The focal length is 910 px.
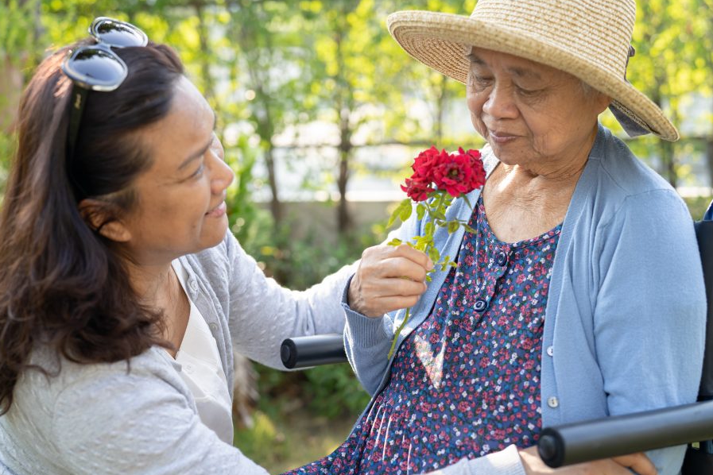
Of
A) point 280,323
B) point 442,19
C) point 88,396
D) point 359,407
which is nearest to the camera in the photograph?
point 88,396

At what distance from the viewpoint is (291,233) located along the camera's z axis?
5.35m

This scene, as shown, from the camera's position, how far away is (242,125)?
5193 millimetres

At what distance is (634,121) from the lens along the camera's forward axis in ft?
6.96

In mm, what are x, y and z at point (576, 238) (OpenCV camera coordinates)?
(474, 2, 1977)

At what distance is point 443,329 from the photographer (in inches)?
85.5

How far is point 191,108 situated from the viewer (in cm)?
178

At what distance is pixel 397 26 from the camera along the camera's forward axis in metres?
2.17

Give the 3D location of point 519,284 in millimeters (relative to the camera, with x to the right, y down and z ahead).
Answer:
(367, 106, 2068)

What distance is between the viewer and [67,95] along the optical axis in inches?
66.9

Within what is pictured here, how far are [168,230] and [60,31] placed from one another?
354cm

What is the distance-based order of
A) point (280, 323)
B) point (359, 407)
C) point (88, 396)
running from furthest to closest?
point (359, 407)
point (280, 323)
point (88, 396)

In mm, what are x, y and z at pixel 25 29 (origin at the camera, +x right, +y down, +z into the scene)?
(-1556, -978, 4260)

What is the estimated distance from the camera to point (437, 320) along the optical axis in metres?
2.20

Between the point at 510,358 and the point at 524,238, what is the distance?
0.94ft

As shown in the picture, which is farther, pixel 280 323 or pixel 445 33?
pixel 280 323

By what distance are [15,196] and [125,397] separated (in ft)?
1.59

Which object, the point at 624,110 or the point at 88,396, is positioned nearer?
the point at 88,396

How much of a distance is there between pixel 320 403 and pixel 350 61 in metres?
1.88

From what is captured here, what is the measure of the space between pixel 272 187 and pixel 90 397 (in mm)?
3682

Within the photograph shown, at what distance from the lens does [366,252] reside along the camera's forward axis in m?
2.15

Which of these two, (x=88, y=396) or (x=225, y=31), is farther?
(x=225, y=31)

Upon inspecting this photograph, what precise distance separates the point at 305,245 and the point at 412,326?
2900mm
